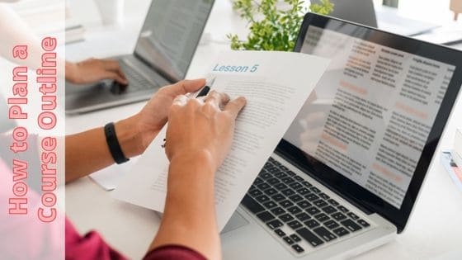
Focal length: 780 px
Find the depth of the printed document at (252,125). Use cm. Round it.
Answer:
92 cm
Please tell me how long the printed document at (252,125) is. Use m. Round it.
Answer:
0.27 m
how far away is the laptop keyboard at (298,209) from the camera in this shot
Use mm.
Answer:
908 mm
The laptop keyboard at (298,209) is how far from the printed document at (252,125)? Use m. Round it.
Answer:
0.11 m
